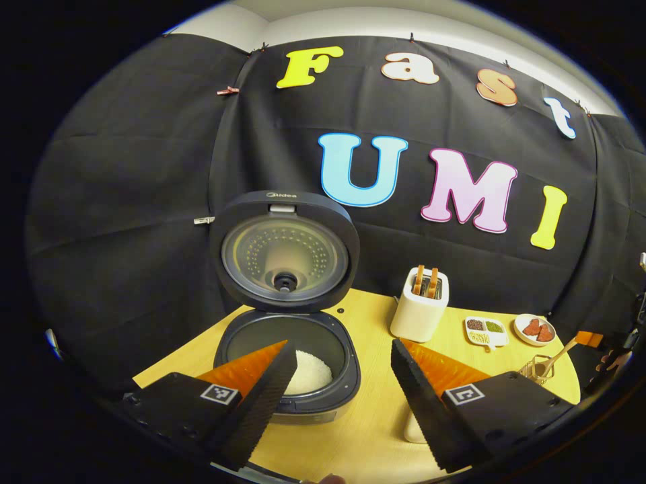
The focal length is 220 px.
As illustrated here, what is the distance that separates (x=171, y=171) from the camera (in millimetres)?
643

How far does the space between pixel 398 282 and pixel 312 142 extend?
0.694m

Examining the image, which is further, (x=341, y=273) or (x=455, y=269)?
(x=455, y=269)

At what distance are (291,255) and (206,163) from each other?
774 mm

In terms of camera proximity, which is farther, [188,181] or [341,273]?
[188,181]

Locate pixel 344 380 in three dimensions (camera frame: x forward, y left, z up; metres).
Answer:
(0.251, -0.026, -0.228)

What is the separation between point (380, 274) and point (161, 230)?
87.8 centimetres

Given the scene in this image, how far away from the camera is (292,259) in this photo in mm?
347

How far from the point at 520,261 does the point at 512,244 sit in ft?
0.325

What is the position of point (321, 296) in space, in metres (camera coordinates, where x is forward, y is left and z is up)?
(0.385, 0.003, -0.113)

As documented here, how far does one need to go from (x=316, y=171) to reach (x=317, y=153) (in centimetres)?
7.9

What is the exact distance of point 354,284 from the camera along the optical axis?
0.810 meters

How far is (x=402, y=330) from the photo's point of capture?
500 millimetres

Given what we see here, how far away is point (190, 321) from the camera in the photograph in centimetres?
81.8

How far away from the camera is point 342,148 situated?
71.7cm

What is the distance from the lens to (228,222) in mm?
278

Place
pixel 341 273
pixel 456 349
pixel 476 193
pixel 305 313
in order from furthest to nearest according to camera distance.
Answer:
pixel 476 193, pixel 456 349, pixel 305 313, pixel 341 273

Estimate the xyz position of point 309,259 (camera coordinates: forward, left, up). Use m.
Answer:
(0.347, 0.023, -0.031)

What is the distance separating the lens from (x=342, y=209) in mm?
288

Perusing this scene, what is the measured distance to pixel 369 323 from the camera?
23.19 inches

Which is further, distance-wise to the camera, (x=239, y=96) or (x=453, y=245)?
(x=239, y=96)

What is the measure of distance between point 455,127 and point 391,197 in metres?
0.403

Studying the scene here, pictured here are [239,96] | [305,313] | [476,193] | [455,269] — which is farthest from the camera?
[239,96]
